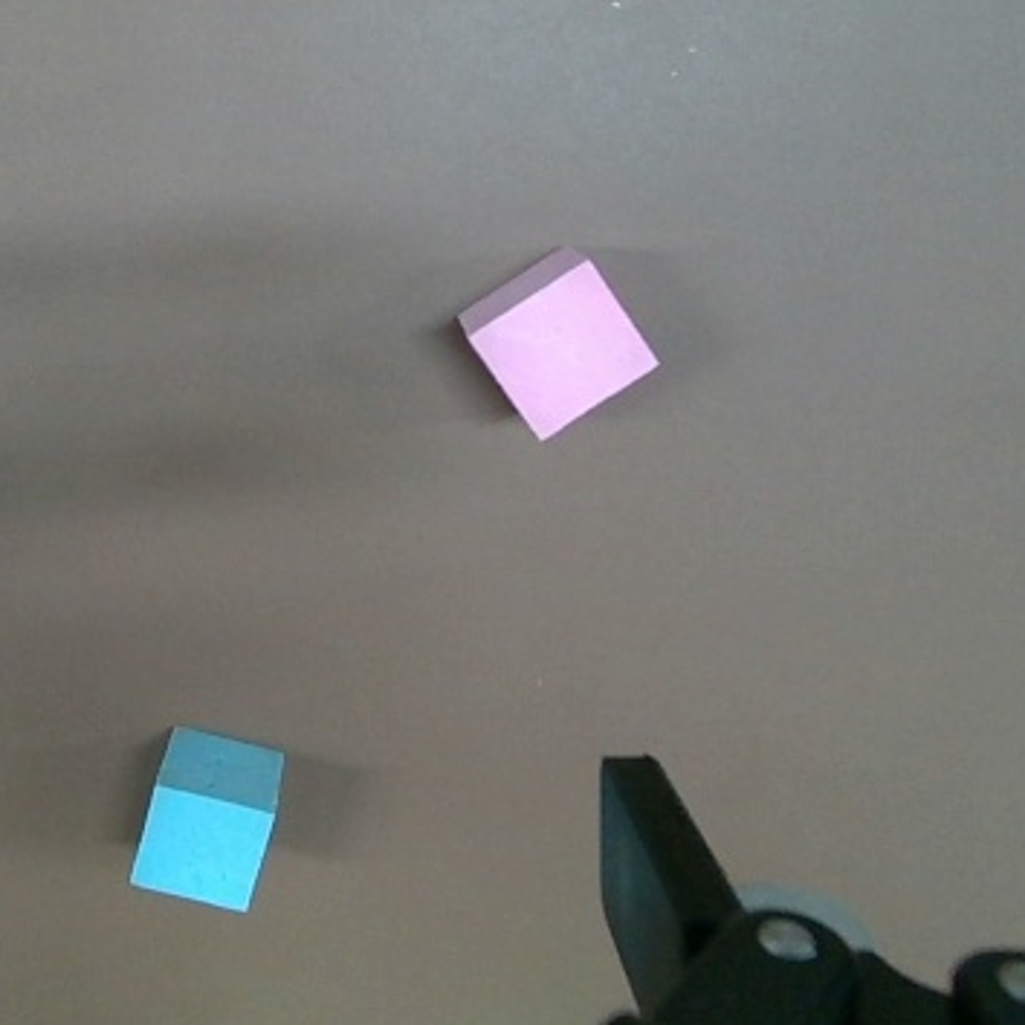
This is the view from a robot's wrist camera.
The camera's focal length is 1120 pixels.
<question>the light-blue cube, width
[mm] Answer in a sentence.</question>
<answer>The width of the light-blue cube is 63 millimeters.</answer>
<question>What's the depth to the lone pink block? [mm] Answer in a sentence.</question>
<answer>The range from the camera to the lone pink block is 495 millimeters.</answer>
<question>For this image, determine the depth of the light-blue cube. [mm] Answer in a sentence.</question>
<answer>In camera coordinates, the light-blue cube has a depth of 552 millimeters.</answer>
